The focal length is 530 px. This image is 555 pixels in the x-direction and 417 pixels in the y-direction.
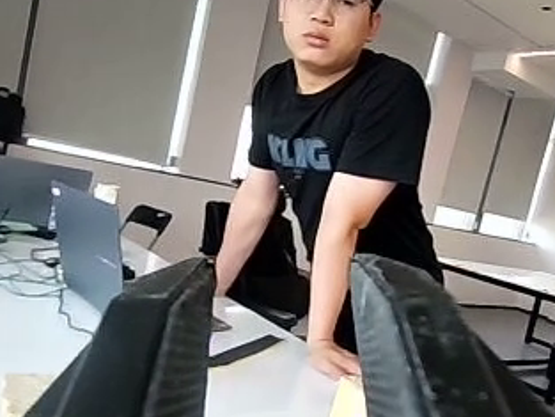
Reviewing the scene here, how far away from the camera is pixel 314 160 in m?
1.108

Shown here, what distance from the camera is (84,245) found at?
3.324ft

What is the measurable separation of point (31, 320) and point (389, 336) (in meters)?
0.961

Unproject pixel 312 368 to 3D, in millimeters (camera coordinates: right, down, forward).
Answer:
(64, 290, 959)

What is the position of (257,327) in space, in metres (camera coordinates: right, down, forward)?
(-0.042, 0.257, 1.144)

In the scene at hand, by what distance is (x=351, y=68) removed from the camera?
1.079 metres

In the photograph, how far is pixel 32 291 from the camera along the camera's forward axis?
41.40 inches

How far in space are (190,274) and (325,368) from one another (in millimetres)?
910

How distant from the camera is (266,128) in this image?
3.879 feet

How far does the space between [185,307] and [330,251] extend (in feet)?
3.135

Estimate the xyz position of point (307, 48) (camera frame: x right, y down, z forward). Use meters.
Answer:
(0.056, -0.296, 1.021)

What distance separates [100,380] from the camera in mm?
62

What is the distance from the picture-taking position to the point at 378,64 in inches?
42.36

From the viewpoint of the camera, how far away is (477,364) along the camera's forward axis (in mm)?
64

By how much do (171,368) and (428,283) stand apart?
0.039 metres

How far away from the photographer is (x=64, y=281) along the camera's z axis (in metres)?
1.141
